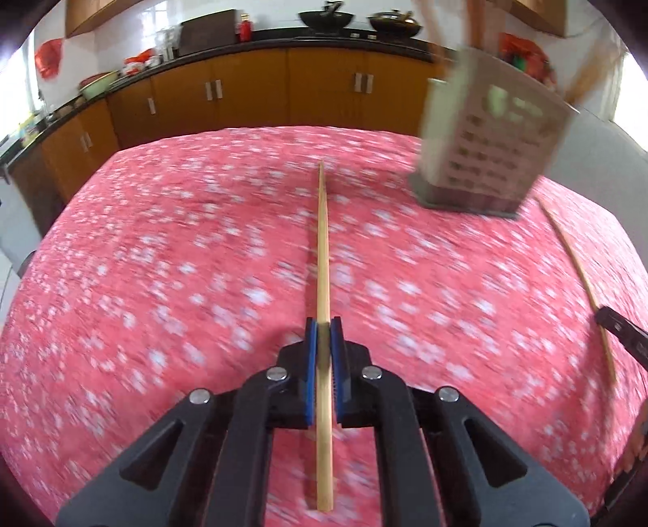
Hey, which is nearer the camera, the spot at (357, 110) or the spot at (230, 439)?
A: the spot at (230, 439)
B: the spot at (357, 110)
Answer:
A
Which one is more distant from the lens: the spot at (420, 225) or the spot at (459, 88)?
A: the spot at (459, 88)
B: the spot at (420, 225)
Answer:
B
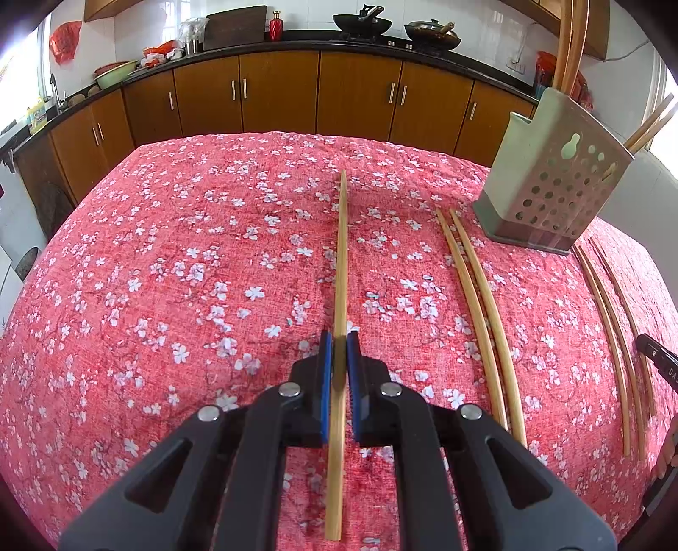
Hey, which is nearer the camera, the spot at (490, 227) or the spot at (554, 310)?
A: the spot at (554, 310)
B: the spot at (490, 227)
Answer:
A
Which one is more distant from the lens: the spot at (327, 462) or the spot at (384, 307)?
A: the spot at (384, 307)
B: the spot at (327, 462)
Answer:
A
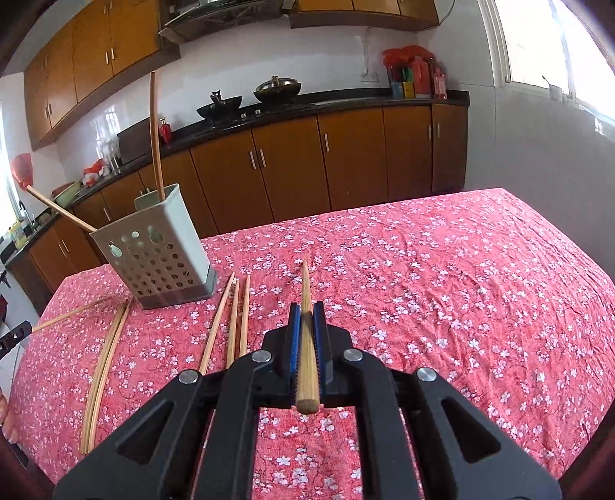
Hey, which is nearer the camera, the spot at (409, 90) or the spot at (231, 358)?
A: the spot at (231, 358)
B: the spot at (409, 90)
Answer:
A
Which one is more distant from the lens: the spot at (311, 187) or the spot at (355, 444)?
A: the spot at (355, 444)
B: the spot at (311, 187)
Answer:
B
